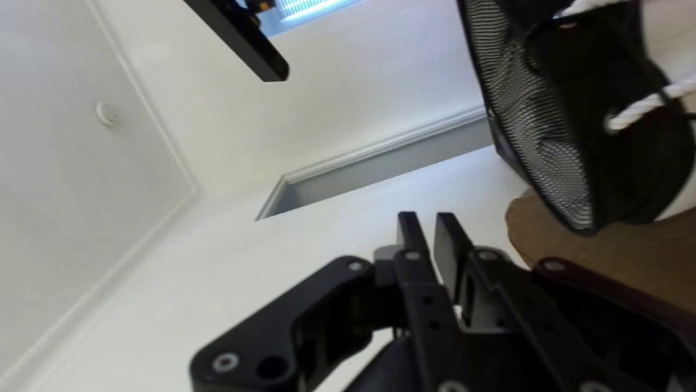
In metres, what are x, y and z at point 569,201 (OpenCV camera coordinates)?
(0.308, 0.005, 0.562)

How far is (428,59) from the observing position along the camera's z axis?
97.02 inches

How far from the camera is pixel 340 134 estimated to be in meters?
2.615

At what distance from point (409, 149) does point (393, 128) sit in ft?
0.616

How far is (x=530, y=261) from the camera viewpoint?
2.967 feet

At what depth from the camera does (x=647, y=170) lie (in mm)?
424

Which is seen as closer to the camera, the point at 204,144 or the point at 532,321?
the point at 532,321

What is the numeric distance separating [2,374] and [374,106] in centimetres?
213.6

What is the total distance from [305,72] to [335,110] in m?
0.298

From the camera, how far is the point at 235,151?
259.3 cm

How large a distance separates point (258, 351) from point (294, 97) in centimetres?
250.5

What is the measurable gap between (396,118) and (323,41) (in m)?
0.654

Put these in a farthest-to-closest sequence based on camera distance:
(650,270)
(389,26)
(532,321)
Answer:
(389,26), (650,270), (532,321)

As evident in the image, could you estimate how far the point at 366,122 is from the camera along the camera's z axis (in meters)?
2.596

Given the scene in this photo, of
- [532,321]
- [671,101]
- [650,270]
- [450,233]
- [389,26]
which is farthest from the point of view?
[389,26]

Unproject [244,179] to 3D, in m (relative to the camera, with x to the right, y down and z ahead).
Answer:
(-0.717, -0.118, 2.683)

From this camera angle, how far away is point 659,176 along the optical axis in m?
0.430

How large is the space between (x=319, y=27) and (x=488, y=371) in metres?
2.477

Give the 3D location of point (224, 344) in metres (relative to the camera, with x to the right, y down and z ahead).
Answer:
(-0.030, 0.035, 0.093)

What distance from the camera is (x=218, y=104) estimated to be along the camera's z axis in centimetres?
244.9

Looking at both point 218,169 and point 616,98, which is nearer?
point 616,98

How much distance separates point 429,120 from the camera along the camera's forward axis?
2616mm

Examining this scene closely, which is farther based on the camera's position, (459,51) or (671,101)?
(459,51)
